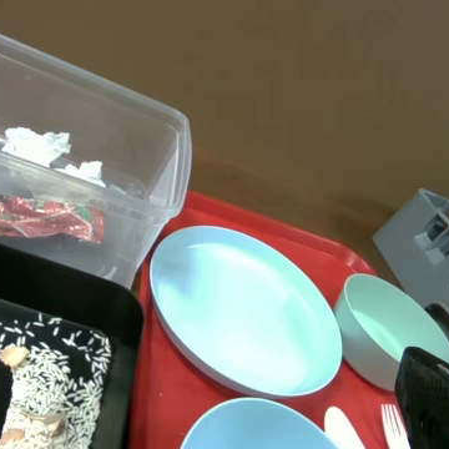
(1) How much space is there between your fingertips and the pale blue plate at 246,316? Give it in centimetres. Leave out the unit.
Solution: 27.5
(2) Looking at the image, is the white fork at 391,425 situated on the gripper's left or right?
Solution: right
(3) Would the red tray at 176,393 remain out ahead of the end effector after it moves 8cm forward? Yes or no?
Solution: yes
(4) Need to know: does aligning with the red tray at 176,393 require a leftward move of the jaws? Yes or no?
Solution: yes
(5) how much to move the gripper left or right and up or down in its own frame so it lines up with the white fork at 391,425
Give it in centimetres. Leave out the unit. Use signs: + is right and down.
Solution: [15.3, 21.7]
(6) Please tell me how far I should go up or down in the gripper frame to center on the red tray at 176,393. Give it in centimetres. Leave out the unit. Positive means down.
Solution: 15.2
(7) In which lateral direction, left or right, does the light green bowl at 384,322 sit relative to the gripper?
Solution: right
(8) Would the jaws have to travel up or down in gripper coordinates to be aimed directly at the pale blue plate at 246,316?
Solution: down
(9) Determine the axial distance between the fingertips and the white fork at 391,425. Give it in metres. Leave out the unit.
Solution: 0.151
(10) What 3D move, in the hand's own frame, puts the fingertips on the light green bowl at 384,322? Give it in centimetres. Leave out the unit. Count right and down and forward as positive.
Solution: [19.4, 21.1, 27.2]
